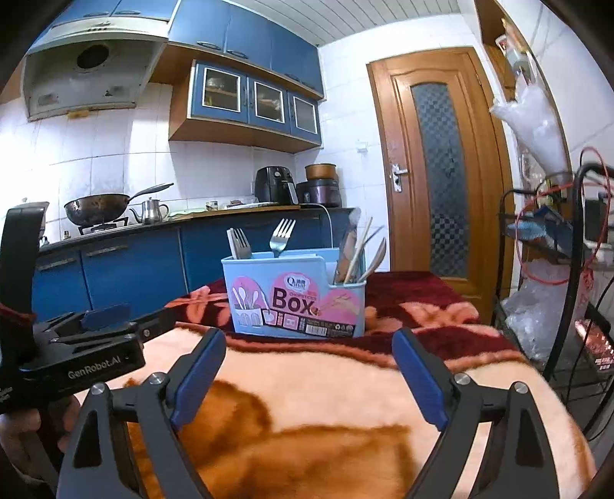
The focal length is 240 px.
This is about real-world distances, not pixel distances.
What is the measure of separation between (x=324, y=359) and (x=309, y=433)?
0.334 feet

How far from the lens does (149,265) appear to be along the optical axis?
668mm

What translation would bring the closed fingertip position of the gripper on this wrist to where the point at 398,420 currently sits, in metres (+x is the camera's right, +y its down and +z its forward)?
(0.068, 0.080, 0.012)

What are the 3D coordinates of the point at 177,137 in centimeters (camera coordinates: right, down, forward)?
(-74.5, -74.1, 105.3)

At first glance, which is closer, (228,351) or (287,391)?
(287,391)

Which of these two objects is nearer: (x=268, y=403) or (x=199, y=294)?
(x=268, y=403)

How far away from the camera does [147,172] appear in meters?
0.99

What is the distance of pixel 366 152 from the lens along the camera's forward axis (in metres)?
1.48

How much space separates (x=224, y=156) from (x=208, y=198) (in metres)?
0.32

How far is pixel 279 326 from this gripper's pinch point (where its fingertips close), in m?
0.18

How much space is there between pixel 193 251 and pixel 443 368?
0.87 m

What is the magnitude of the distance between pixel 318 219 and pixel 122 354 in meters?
1.33

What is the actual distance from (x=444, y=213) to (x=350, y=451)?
56.34 inches

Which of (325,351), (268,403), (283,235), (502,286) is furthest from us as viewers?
(502,286)

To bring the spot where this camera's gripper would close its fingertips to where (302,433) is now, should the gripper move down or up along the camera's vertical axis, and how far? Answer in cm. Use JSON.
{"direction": "down", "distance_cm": 8.6}

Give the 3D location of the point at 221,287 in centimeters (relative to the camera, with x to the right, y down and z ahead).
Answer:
(-20.6, 5.0, 54.0)

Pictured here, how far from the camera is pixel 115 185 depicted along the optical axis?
859 mm

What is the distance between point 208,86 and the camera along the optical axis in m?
0.90

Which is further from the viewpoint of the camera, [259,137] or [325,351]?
[259,137]

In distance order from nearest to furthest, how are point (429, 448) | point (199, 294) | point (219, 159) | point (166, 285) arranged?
point (429, 448)
point (199, 294)
point (166, 285)
point (219, 159)

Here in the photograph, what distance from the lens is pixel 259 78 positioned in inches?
44.18

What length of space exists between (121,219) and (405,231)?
1.54m

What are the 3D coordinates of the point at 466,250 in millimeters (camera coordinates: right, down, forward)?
(961, -98, 1188)

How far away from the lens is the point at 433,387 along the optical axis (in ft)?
0.22

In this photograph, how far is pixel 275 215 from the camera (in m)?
1.10

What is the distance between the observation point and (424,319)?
311 millimetres

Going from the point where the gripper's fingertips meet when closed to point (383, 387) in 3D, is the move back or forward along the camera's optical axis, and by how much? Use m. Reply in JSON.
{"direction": "forward", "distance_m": 0.053}
